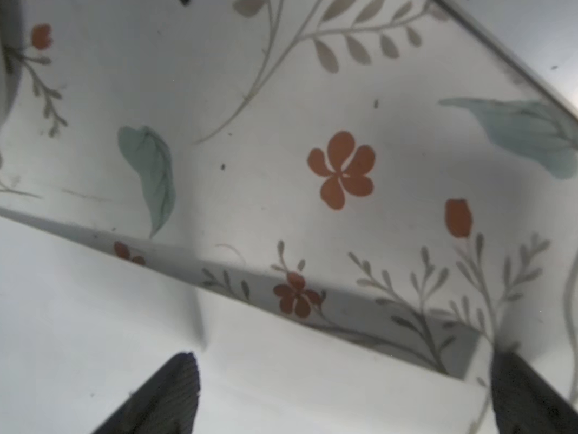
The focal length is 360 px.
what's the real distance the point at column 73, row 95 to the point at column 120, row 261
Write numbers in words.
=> Four centimetres.
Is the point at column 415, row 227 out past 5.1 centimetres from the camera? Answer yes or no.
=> Yes.
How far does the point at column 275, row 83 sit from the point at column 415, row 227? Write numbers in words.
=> Five centimetres.
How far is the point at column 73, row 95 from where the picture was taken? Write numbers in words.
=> Ten centimetres.
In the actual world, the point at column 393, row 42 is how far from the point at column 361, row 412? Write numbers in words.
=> Ten centimetres.
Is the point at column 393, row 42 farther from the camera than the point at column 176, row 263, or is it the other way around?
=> The point at column 176, row 263.
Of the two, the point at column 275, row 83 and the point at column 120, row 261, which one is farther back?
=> The point at column 120, row 261.
